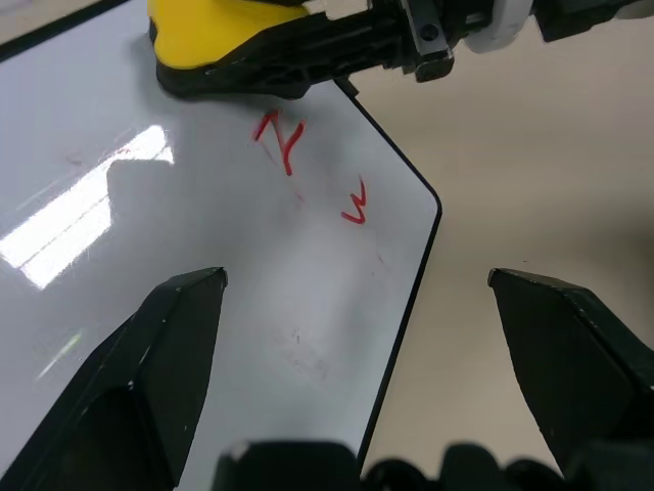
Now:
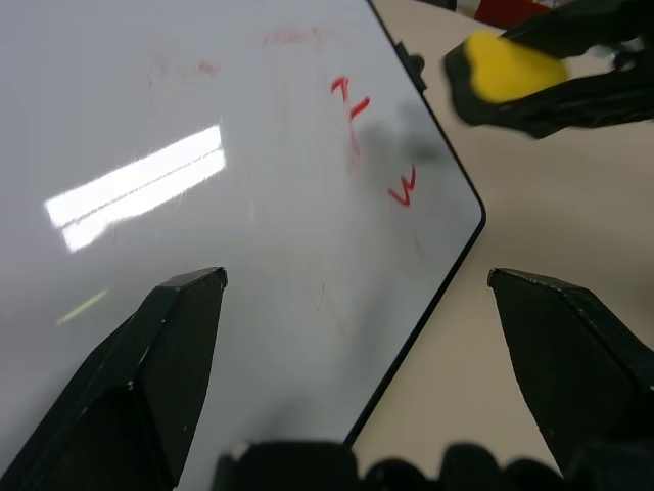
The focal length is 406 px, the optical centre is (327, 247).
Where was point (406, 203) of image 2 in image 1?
[361, 220]
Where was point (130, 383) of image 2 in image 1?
on the gripper
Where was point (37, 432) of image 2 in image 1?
on the gripper
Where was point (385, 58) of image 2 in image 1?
hidden
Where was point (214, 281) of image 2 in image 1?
on the gripper
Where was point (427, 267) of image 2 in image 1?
[395, 277]
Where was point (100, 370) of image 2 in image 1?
on the gripper
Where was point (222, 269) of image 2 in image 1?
on the gripper
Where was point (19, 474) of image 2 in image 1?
on the gripper
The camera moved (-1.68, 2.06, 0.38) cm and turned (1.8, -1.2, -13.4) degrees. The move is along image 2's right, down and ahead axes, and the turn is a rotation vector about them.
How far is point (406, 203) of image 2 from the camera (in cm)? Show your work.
Same point in image 1: (361, 220)
Lens distortion: small
Corrected for the turn = (361, 220) rotated by (-1.8, 1.2, 13.4) degrees = (373, 242)
Shift in y = 242 - 203 = 39 px
Pixels from centre = 242 - 247 = -5 px
Depth = (focal length * move down - pixels from centre * move ahead) / shift = (406 * 2.06 - (-5) * 0.38) / 39 = (836.36 - (-1.9)) / 39 = 838.26 / 39 = 21.5 cm
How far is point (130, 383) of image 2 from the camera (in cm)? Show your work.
Same point in image 1: it moves with the camera, so can't triangulate
Depth ≈ 5.8 cm
